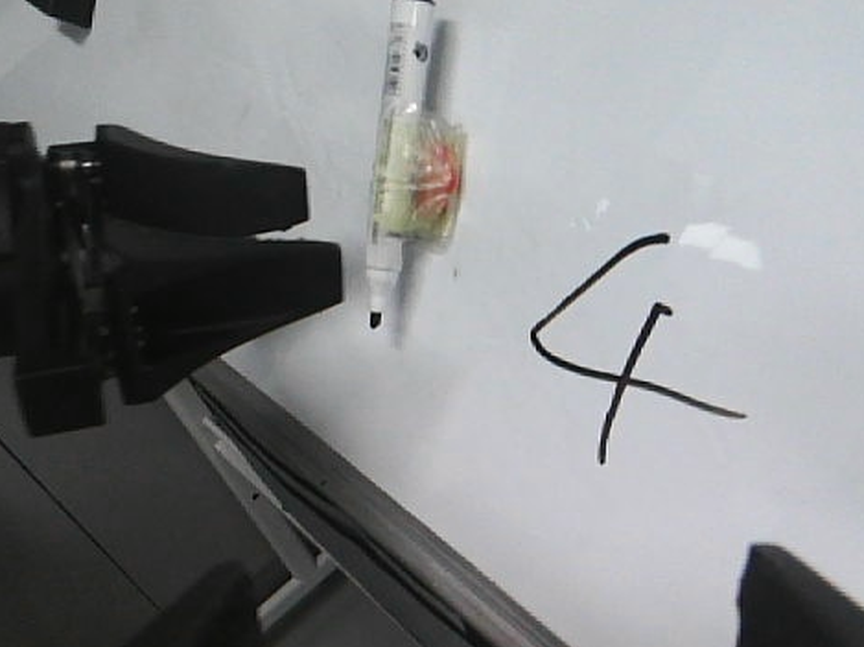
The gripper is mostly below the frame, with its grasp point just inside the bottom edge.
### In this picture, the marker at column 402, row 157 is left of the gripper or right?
left

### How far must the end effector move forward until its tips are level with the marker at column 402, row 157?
about 25 centimetres

